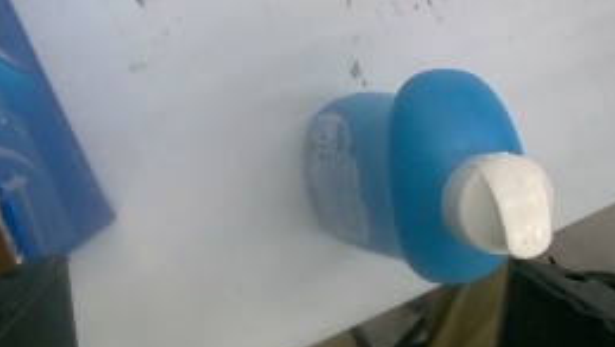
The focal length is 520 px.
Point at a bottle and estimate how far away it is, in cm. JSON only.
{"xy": [430, 191], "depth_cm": 18.3}
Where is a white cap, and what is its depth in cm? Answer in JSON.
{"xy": [497, 191], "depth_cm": 16.1}
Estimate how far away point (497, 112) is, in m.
0.189
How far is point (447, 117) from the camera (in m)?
0.187
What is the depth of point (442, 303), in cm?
61.6
